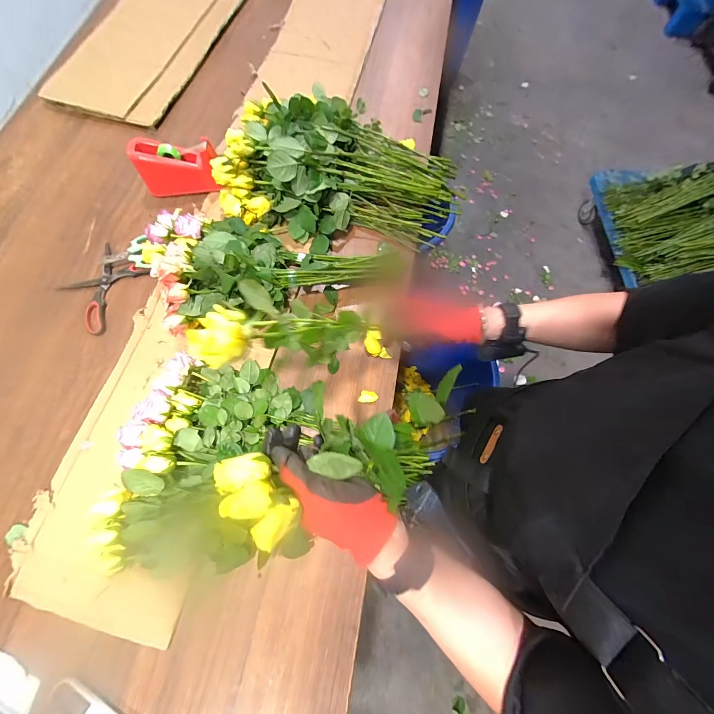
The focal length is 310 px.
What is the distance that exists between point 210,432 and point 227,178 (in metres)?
0.580

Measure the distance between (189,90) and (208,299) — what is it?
33.74 inches

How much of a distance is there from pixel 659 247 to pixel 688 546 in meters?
2.363

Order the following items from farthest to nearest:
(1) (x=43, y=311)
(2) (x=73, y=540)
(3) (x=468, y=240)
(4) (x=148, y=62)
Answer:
(3) (x=468, y=240) > (4) (x=148, y=62) > (1) (x=43, y=311) > (2) (x=73, y=540)

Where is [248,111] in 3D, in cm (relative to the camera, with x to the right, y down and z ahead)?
(-25.9, -59.0, 74.3)

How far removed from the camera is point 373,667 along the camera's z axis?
3.407ft

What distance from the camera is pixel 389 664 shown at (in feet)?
3.485

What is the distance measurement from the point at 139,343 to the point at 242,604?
54.7 centimetres

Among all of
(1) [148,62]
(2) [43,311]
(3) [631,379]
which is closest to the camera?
(3) [631,379]

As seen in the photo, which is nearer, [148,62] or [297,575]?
[297,575]

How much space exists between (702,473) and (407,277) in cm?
60.3

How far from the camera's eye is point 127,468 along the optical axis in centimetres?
51.1

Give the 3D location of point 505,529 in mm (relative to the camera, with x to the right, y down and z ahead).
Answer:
(147, 170, 305)

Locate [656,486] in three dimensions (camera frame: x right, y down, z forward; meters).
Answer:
(0.195, 0.084, 0.201)

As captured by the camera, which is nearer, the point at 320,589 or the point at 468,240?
the point at 320,589

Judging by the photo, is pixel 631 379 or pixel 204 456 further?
pixel 204 456

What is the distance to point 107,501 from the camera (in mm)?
502

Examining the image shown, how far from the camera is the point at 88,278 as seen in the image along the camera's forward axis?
0.730 m

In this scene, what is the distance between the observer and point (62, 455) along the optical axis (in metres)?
0.605

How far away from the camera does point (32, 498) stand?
576 millimetres

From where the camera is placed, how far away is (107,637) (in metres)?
0.502

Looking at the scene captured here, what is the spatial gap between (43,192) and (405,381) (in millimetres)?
1307

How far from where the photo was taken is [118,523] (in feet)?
1.609
